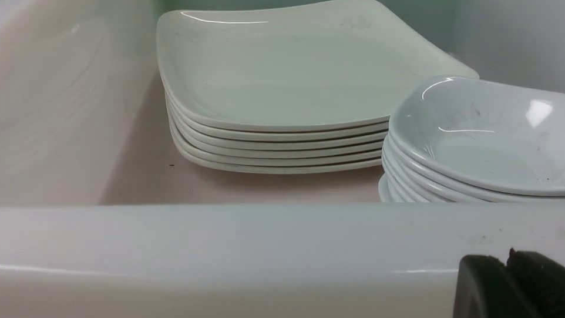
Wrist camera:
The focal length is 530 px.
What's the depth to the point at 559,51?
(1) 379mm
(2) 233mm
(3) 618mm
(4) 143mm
1
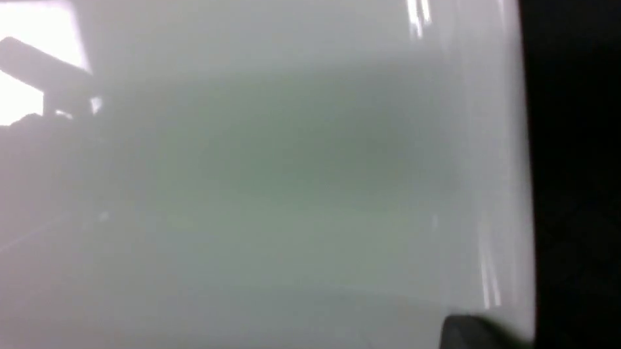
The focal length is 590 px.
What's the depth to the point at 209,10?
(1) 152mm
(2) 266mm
1
